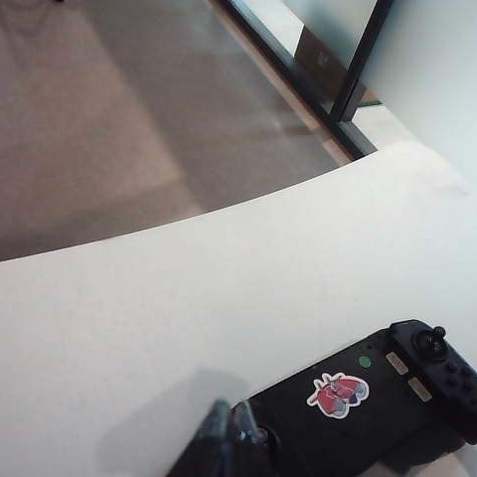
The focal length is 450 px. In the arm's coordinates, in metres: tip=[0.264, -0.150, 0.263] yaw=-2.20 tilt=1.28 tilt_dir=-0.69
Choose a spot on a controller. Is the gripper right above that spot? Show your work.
Controller: pixel (375, 397)
Spot straight below the gripper: below the picture
Offset right in the picture ~ 0.134 m
Offset up in the picture ~ 0.120 m
Picture right, in the arm's axes = (cos(yaw), sin(yaw)) = (cos(-2.20), sin(-2.20)) = (-0.589, -0.808)
Picture up, in the arm's axes = (-sin(yaw), cos(yaw)) = (0.808, -0.589)
Move = offset right * picture right + offset up * picture up = 0.134 * (-0.589, -0.808) + 0.120 * (0.808, -0.589) = (0.018, -0.179) m
New position = tip + move = (0.264, -0.150) + (0.018, -0.179) = (0.282, -0.329) m
Distance to move = sqrt(0.018**2 + (-0.179)**2) = 0.180 m
Lined up (within 0.02 m)? 0.180 >= 0.02, so no
